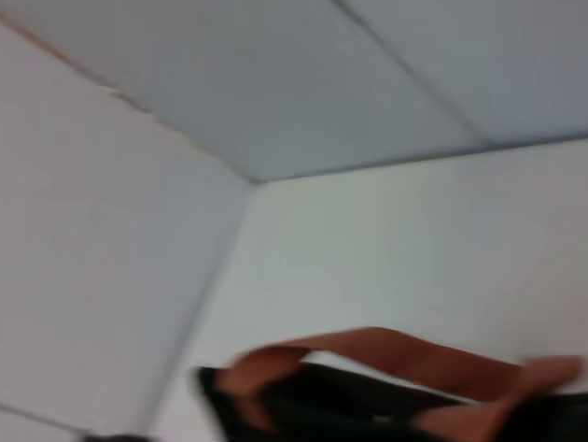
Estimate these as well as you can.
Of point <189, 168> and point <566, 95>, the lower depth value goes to point <566, 95>.
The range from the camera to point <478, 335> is 42 centimeters.
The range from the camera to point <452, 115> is 47 centimeters.
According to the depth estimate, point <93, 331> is 72 centimeters from the camera.
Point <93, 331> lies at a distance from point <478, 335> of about 49 centimeters.
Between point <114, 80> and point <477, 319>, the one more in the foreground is point <477, 319>.
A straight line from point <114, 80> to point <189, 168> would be 16 centimeters long.
